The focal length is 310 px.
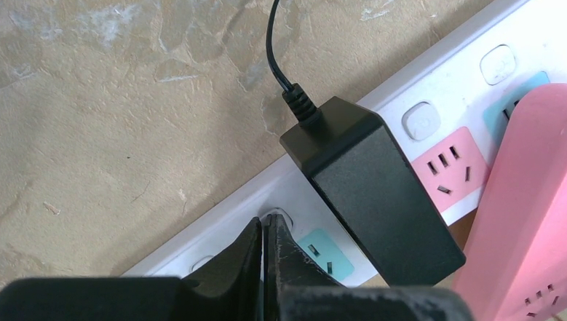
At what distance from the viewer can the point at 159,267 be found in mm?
157

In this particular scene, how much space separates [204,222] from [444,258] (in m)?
0.109

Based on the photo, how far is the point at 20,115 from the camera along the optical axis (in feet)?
0.511

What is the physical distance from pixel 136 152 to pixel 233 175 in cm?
5.2

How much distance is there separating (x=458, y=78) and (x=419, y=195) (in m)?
0.069

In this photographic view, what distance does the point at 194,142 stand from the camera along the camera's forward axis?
6.56 inches

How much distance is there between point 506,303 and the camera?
148 mm

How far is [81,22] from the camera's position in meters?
0.147

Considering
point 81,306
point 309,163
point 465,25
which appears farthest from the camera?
point 465,25

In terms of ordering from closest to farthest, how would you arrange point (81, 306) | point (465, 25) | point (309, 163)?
point (81, 306), point (309, 163), point (465, 25)

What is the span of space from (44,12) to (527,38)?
0.217m

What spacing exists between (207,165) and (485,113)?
14.0 centimetres

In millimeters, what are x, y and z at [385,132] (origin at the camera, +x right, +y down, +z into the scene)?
(31, -9, 94)

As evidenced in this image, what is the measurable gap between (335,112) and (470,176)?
8.9 cm

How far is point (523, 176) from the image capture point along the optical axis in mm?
130

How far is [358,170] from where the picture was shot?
9.7cm

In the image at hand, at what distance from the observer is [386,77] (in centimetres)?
16.6

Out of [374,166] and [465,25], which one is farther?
[465,25]

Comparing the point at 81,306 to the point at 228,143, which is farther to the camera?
the point at 228,143

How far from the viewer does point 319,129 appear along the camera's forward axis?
10.7 cm

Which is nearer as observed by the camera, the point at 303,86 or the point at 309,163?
the point at 309,163

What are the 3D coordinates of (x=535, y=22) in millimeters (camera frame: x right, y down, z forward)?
(108, -59, 133)

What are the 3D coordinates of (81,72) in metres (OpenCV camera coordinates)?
(-0.099, -0.043, 0.153)
